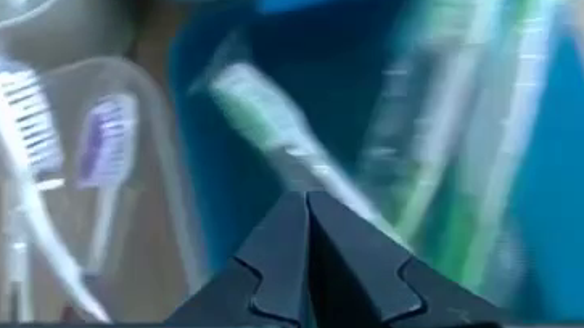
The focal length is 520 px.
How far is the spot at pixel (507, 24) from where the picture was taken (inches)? about 5.6 in
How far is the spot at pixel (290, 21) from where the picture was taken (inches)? about 7.0 in
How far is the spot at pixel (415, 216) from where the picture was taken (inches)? about 6.4 in
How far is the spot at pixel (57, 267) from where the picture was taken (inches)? about 6.1 in
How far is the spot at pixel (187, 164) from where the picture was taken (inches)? about 6.4 in
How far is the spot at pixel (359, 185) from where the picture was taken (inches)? about 6.8 in
